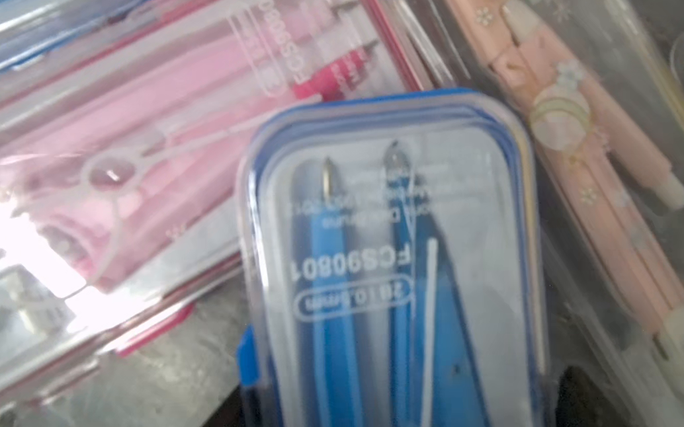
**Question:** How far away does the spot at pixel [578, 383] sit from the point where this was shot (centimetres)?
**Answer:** approximately 8.8 centimetres

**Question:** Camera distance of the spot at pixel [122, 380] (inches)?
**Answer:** approximately 4.3 inches

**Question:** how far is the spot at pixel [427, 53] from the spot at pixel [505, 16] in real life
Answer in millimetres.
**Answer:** approximately 19 millimetres

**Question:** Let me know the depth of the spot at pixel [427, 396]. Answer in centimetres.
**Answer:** approximately 7.6 centimetres

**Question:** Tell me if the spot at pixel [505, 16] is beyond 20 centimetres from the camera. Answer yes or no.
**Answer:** no

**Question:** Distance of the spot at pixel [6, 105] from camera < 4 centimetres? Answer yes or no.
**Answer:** no

